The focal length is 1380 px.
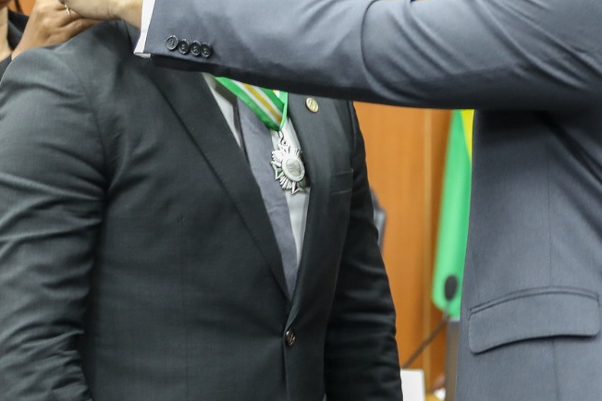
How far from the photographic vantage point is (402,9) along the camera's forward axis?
1.36 metres

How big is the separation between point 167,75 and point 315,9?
19cm

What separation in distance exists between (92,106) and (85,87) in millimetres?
23

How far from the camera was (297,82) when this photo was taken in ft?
4.44

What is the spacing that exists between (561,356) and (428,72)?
0.31m

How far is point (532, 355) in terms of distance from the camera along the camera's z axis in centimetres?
137

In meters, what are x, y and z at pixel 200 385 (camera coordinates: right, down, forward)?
(-0.10, 0.19, 1.42)

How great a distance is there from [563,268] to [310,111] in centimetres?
37

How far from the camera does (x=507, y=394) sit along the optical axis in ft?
4.54

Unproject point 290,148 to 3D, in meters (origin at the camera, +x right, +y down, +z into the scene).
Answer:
(-0.01, -0.06, 1.54)

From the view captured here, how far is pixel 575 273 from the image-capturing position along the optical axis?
4.48ft

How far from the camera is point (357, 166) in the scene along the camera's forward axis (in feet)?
5.53

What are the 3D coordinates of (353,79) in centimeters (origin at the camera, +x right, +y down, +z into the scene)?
(5, -12, 134)

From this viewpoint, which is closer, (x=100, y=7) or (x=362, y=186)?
(x=100, y=7)

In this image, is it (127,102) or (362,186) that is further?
(362,186)

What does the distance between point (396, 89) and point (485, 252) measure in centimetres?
21

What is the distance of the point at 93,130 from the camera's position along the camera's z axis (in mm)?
1386

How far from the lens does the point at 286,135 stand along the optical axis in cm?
155

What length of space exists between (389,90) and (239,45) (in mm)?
153

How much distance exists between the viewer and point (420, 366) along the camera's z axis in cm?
552

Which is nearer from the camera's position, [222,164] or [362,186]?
[222,164]
